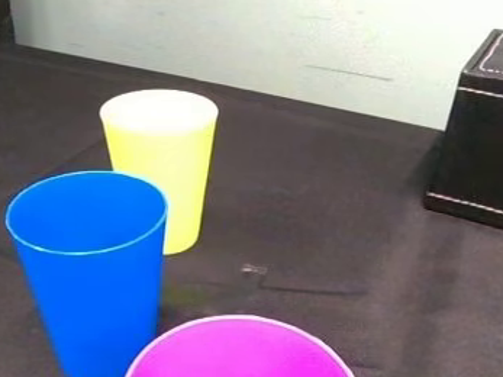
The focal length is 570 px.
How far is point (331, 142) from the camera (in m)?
0.478
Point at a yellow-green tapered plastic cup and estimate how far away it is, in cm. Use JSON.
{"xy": [160, 132], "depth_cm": 28.7}
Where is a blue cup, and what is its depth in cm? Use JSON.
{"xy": [84, 229], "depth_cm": 26.3}
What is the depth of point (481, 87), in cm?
33.6
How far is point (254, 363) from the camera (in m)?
0.178
